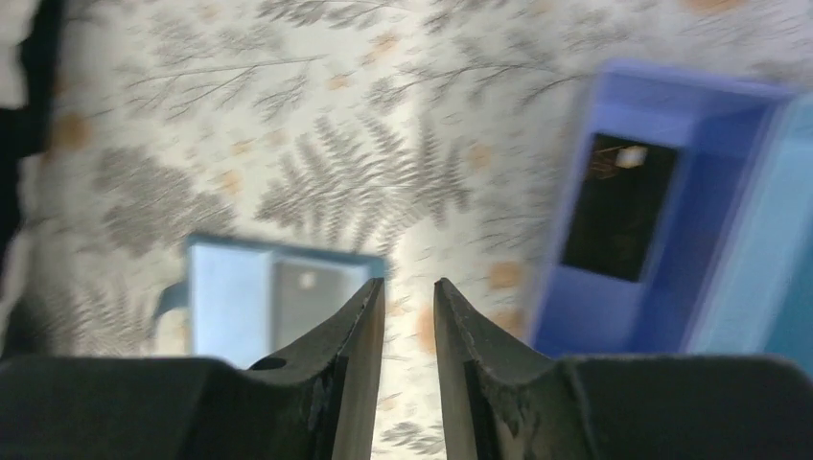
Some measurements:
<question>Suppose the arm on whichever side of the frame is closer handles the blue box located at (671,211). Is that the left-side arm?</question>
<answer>no</answer>
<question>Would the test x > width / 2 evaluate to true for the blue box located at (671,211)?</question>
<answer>yes</answer>
